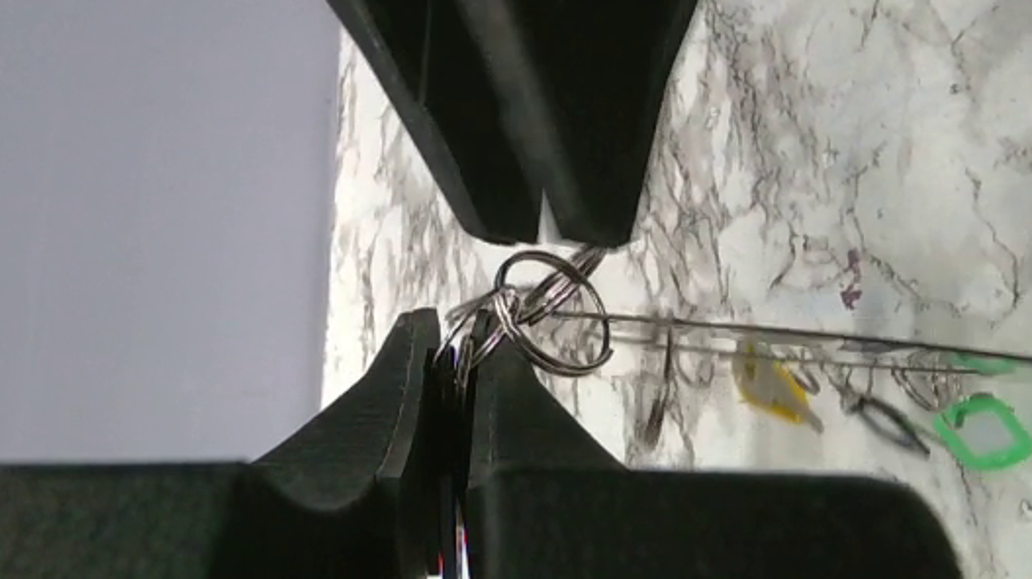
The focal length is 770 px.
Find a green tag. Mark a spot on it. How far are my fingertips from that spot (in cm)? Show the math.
Where the fingertips would meet: at (463, 333), depth ≈ 14.9 cm
Green tag: at (976, 403), depth ≈ 28.2 cm
Forward = object depth - fingertip depth = 28.2 - 14.9 = 13.3 cm
Right of the fingertips ≈ 18.4 cm
Down from the fingertips ≈ 4.3 cm
Total distance = √(forward² + right² + down²) = √(13.3² + 18.4² + 4.3²) = 23.1 cm
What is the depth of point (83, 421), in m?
0.591
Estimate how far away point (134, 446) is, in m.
0.611
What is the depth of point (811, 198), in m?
0.343
